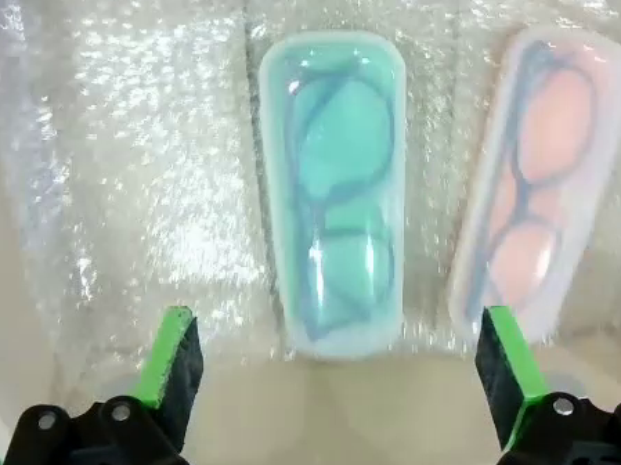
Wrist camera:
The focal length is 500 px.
- What depth would a depth sensor at the camera report for the mint green case at (334, 194)? Measure in inches. A rough figure will do.
- Depth: 9 inches.
- Planning a pinch grasp: is the mint green case at (334, 194) narrower than the 6 inches finger gap? True or false?
- True
- How far is the pale pink case at (544, 186) from me, looking through this camera? Measure in inches. A rough figure will do.
- The depth is 9 inches.
- Length of the straight line joining the mint green case at (334, 194) and the bubble wrap at (112, 129)? Measure in inches. A rough figure will do.
- approx 4 inches
